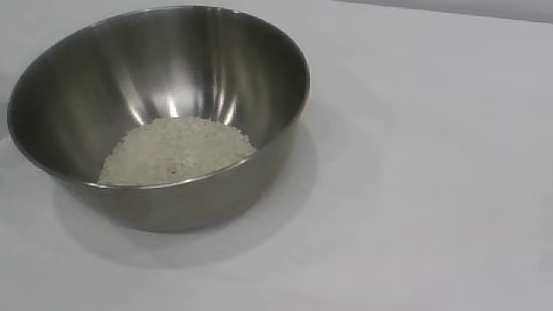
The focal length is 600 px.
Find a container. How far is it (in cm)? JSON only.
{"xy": [160, 114], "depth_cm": 47.2}
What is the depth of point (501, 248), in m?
0.401
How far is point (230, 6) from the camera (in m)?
0.609
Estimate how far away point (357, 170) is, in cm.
45.2
